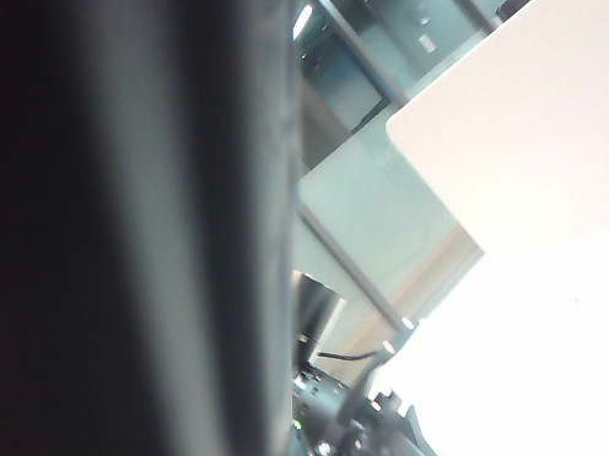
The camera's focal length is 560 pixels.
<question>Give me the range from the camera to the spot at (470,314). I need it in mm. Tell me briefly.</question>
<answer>957 millimetres.</answer>
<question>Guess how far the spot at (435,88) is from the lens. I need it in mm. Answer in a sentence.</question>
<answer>Its depth is about 847 millimetres.</answer>
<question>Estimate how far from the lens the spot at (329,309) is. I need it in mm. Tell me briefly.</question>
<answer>441 millimetres from the camera.</answer>
